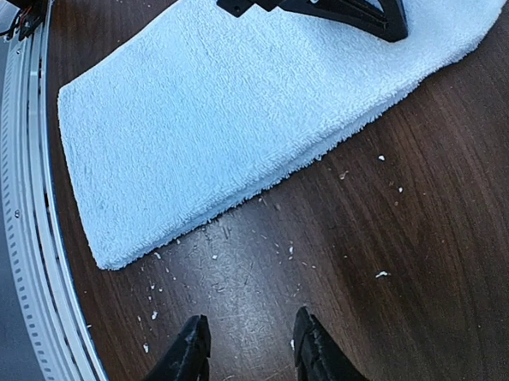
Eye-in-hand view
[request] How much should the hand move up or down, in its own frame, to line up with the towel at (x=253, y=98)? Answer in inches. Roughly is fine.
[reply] Go 2 inches up.
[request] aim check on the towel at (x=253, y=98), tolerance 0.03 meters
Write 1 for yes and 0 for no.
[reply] 0
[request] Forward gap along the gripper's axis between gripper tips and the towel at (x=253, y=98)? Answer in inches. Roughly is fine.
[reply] Still 5 inches.
